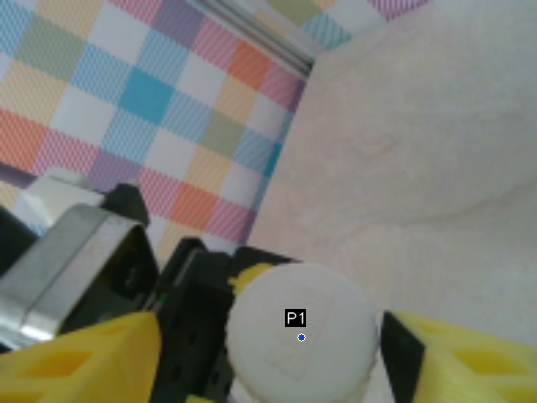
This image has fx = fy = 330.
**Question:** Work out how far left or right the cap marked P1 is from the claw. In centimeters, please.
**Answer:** 0.8 centimetres to the right

